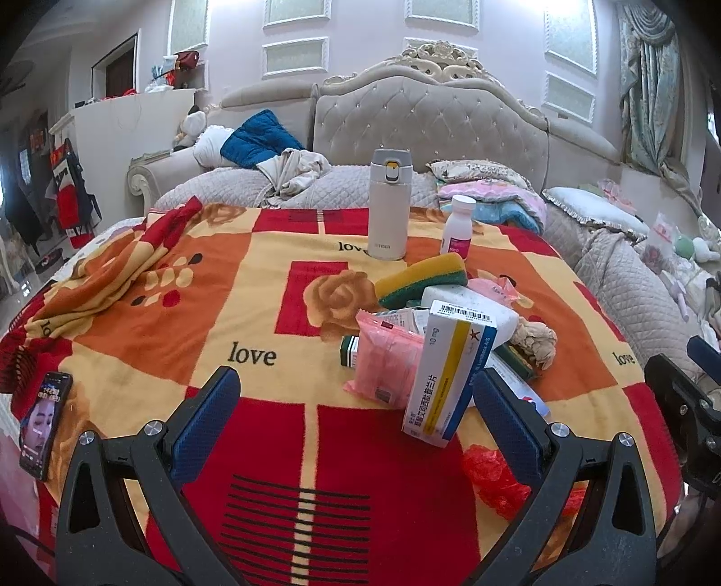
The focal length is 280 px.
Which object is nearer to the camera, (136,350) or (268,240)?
(136,350)

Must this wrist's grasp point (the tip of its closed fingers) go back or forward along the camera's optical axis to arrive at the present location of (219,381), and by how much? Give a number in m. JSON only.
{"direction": "back", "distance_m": 0.037}

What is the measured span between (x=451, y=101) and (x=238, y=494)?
1740mm

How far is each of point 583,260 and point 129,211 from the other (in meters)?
2.439

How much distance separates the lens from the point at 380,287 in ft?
0.957

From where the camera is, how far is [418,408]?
191 millimetres

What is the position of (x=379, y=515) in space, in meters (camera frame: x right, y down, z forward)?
(0.016, 0.161, 0.155)

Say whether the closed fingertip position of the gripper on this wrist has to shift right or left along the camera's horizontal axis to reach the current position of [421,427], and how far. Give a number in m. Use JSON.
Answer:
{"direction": "right", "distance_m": 0.051}

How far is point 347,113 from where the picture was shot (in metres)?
1.362

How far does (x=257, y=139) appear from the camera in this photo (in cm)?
143.6

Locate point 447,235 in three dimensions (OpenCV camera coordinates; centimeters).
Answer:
(14.7, -9.7, 42.9)

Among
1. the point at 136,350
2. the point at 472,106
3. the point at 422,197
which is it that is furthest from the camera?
the point at 472,106

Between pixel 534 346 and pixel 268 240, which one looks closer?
pixel 534 346

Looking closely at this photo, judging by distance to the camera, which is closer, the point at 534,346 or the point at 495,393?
the point at 495,393

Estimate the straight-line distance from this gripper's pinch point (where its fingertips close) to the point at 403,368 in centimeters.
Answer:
8.9

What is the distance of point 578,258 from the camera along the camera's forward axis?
990 mm

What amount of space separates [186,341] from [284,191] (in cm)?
105.4

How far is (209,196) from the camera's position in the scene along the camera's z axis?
1.127 metres

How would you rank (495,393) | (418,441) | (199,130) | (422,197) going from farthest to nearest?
1. (199,130)
2. (422,197)
3. (418,441)
4. (495,393)

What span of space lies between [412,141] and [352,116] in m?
0.374

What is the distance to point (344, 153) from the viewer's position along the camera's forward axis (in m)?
1.490

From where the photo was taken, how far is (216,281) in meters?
0.370

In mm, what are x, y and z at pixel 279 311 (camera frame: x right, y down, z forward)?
(-95, 20, 333)

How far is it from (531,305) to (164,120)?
2109 millimetres

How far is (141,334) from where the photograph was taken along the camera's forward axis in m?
0.272

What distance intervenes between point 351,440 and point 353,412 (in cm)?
2.8

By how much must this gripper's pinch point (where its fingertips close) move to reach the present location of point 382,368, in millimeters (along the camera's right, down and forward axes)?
(21, 24, 87)
